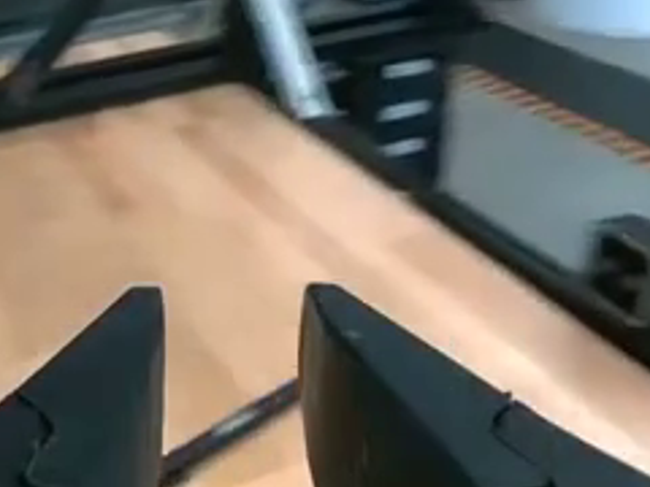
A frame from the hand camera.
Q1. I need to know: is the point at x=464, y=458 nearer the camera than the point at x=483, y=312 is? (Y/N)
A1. Y

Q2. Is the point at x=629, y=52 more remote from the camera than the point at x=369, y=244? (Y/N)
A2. Y

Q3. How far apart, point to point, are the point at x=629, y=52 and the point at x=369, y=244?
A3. 3009 millimetres

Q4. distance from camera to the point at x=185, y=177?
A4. 649 millimetres

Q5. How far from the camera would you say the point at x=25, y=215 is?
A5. 592 millimetres

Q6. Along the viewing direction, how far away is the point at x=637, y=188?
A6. 2464 millimetres

